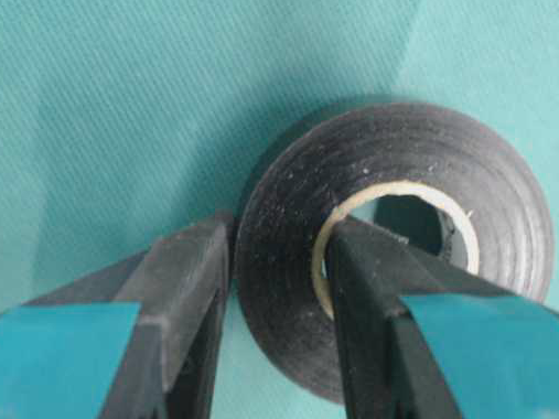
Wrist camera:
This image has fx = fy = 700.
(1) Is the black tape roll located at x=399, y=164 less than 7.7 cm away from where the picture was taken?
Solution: No.
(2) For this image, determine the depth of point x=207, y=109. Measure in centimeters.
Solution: Around 16.2 cm.
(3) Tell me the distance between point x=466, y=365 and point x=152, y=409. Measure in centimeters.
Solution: Around 3.6 cm.
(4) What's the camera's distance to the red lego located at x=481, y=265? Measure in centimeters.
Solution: Not in frame.
